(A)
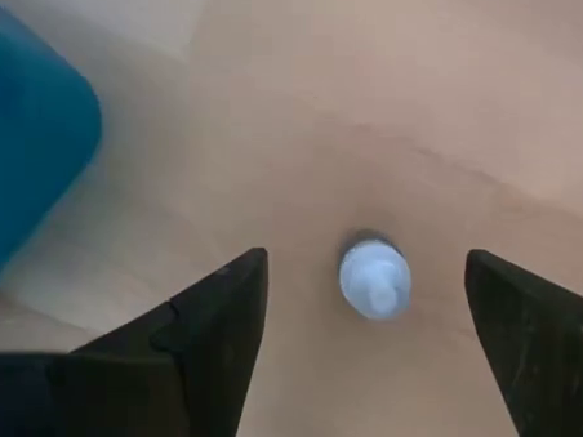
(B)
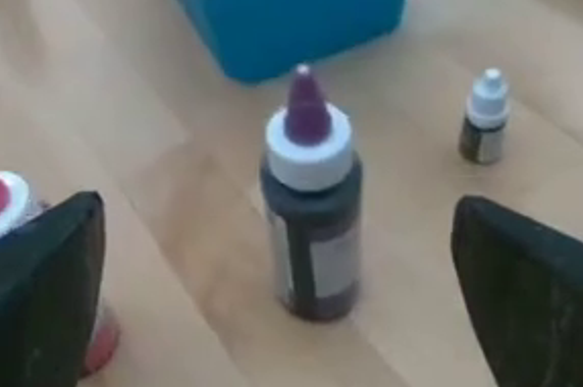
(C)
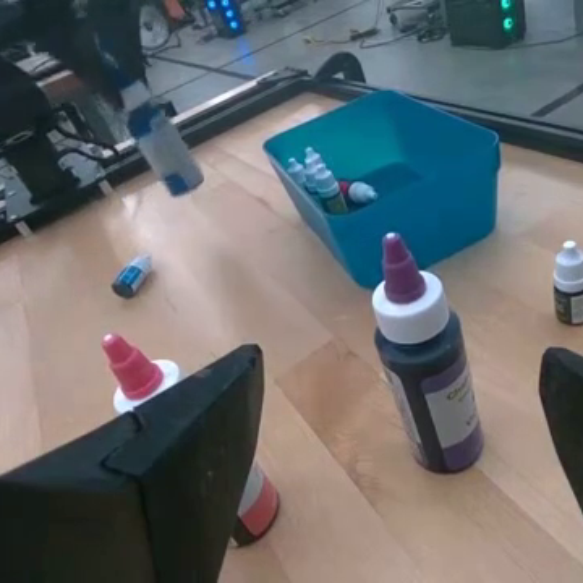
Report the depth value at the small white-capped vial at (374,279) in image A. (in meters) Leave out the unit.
0.109
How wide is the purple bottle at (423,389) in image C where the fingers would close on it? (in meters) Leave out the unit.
0.032
